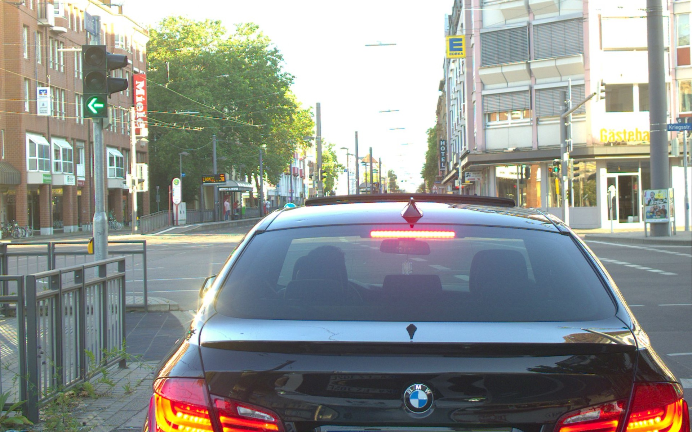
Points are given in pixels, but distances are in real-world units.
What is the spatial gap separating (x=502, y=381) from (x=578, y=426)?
9.3 inches

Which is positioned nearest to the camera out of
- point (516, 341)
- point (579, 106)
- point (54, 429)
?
point (516, 341)

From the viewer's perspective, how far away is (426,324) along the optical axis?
3.83m

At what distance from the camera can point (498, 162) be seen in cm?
6034

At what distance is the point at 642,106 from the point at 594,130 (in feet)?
23.6

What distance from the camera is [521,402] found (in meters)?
3.35

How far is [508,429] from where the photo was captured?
3289 millimetres

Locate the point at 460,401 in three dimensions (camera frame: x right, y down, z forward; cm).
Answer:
(31, 50, 326)

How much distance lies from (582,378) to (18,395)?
6.06 metres

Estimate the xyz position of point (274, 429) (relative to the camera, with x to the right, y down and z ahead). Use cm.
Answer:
(-19, 59, 335)

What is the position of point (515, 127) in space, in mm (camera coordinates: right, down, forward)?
(8332, -4068, 59938)

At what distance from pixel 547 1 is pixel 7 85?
104 ft

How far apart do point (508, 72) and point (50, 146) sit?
1236 inches

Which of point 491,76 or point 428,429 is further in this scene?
point 491,76

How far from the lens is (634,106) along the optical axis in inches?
2473

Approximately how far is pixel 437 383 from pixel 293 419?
1.33ft

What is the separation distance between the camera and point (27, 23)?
75.4 meters

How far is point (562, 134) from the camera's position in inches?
2279

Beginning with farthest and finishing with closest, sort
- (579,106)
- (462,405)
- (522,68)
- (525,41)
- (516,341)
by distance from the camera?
(525,41) > (522,68) > (579,106) > (516,341) > (462,405)

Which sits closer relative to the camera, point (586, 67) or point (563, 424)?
point (563, 424)

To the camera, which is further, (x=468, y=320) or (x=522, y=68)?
(x=522, y=68)

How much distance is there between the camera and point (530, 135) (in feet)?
195

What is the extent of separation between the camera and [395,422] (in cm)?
339
